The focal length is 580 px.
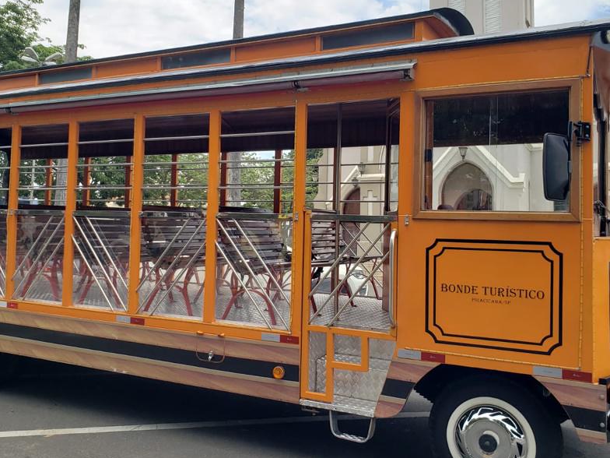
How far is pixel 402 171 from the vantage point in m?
3.92

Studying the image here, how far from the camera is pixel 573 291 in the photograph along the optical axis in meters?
3.42

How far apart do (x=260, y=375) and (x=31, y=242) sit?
2.77 m

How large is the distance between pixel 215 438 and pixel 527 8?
2258cm

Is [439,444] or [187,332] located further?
[187,332]

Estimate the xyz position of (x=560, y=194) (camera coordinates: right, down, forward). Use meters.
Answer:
(1.46, -0.20, 3.36)

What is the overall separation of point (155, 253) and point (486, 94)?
3.03 m

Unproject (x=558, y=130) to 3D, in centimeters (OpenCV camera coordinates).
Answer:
(158, -62, 365)

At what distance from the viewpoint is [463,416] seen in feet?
12.3

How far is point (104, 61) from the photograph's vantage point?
554cm

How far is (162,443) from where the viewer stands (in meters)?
4.51

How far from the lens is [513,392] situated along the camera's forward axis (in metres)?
3.61

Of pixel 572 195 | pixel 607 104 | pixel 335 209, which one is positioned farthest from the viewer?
pixel 335 209

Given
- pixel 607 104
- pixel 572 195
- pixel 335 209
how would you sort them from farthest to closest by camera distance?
1. pixel 335 209
2. pixel 607 104
3. pixel 572 195

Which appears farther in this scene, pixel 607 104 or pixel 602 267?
pixel 607 104

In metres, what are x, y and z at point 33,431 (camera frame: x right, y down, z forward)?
(-2.21, 1.64, 4.73)

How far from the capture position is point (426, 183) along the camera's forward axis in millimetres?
3873

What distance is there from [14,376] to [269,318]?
355 cm

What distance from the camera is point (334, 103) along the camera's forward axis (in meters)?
4.25

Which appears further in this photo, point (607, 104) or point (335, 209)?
point (335, 209)

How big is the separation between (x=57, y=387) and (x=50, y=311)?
1.24 meters

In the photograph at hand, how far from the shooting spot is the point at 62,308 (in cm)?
518

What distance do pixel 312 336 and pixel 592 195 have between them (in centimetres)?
204
